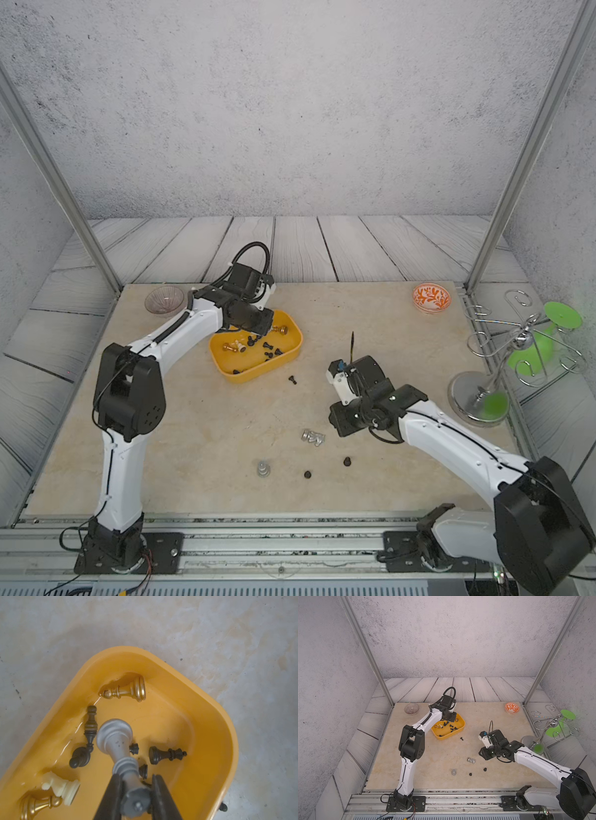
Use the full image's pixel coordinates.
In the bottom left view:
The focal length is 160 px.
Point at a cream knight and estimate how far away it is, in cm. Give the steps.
Location: (61, 785)
Edges: (42, 780), (75, 794)
Apparent size = √((75 - 42)² + (794 - 780)²) = 36 px
Real size ≈ 4.0 cm
Depth = focal length · real size / apparent size = 160 · 4.0 / 36 = 17.8 cm
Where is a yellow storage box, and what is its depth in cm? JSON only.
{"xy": [230, 733], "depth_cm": 14.3}
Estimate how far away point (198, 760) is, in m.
0.181
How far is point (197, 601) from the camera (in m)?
0.230
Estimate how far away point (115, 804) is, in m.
0.069
